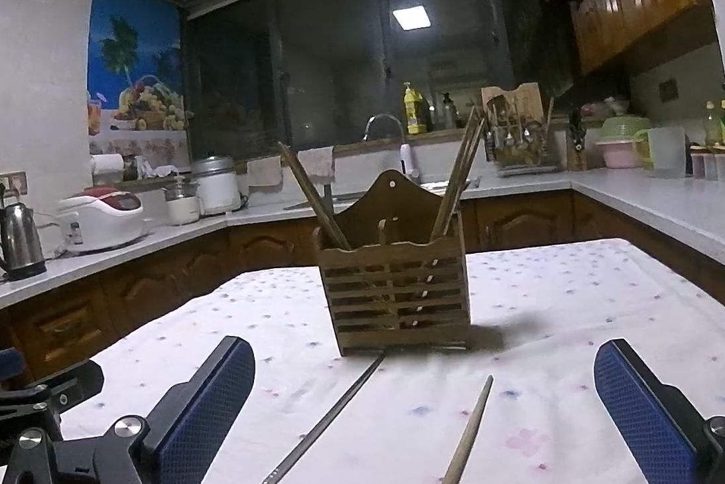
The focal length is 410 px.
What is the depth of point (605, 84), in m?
1.93
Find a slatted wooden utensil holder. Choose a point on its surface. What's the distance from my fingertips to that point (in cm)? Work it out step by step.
Where the fingertips would meet: pixel (425, 334), depth ~ 12.9 cm
Slatted wooden utensil holder: pixel (396, 291), depth ~ 39.7 cm
Ahead = object depth - fingertip depth = 39.7 - 12.9 = 26.8 cm
Right of the fingertips ~ -2.6 cm
Down from the fingertips ~ 3.2 cm
Straight-line distance = sqrt(ahead**2 + right**2 + down**2) = sqrt(26.8**2 + (-2.6)**2 + 3.2**2) = 27.1 cm
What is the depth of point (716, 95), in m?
1.10
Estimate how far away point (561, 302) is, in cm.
47.1
